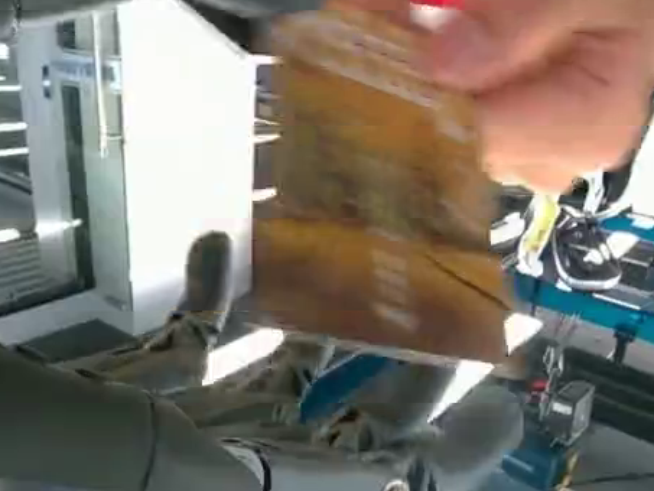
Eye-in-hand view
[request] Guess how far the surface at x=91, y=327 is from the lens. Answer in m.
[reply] roughly 3.82 m
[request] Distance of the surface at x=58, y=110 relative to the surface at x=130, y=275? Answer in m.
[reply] roughly 1.06 m
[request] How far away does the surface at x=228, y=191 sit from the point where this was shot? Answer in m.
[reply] roughly 3.97 m
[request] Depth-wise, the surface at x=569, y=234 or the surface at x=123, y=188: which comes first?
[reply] the surface at x=569, y=234
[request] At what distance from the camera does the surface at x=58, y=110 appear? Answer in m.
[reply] roughly 3.69 m
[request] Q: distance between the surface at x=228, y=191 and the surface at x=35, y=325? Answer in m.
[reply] roughly 1.37 m
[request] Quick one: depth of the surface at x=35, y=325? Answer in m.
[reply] roughly 3.62 m
